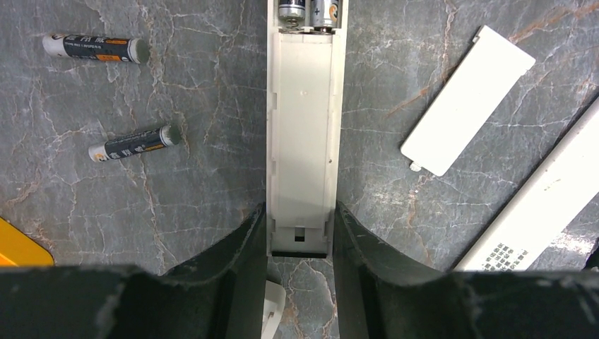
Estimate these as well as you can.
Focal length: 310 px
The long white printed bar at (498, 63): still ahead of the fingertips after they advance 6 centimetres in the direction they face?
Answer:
No.
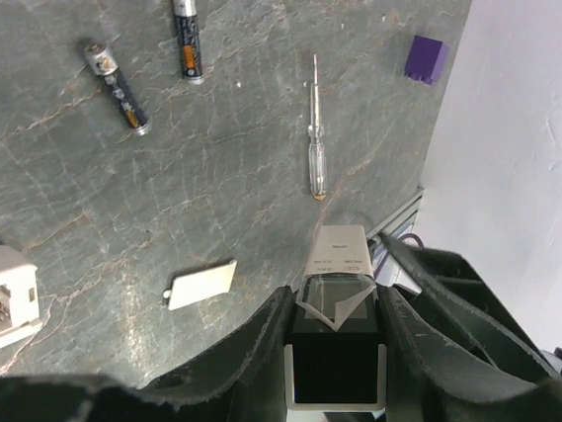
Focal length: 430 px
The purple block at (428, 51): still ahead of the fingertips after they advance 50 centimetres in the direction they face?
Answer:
No.
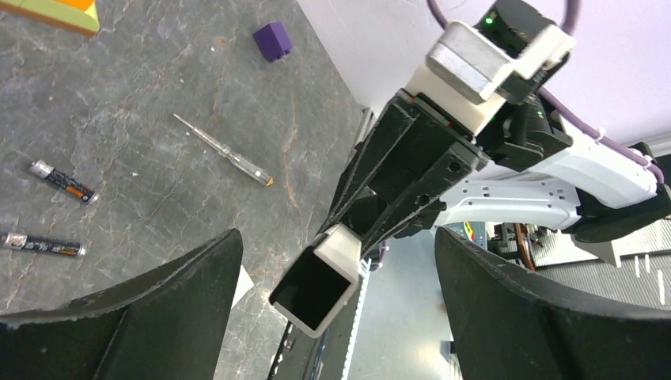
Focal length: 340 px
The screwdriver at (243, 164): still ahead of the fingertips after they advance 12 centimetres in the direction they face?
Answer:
Yes.
